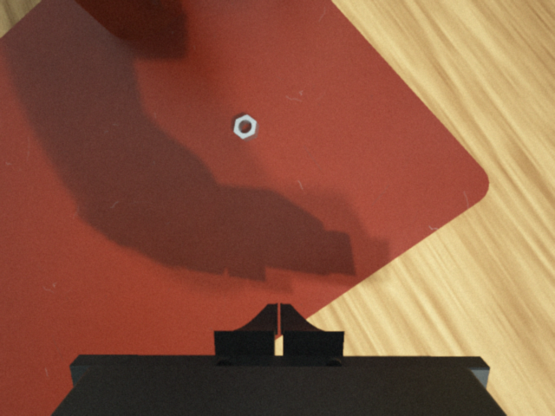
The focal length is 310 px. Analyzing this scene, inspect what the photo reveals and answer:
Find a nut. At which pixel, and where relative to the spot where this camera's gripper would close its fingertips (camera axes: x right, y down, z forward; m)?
(244, 122), offset (-0.021, -0.098, 0.041)

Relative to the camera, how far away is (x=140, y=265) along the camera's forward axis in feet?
0.639

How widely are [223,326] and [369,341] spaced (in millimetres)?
82

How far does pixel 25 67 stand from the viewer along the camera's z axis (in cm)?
23.2

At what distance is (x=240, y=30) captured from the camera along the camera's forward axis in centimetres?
19.8

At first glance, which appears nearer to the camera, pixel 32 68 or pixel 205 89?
pixel 205 89

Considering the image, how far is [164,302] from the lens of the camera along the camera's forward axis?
0.620 ft

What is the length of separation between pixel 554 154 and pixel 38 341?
32.2 cm

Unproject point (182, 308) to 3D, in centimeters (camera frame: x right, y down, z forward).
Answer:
(-5.7, 6.0, 18.6)

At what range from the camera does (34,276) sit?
8.28 inches

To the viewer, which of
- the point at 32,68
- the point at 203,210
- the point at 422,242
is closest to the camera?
the point at 422,242

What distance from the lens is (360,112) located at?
0.579 feet

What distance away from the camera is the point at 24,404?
0.202 m

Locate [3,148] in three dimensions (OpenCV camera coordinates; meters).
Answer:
(-0.201, -0.044, 0.228)

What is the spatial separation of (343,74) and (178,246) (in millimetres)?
143

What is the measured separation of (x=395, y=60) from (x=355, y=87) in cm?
2.7

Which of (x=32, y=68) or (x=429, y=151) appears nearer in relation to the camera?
(x=429, y=151)

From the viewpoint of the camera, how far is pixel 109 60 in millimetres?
216
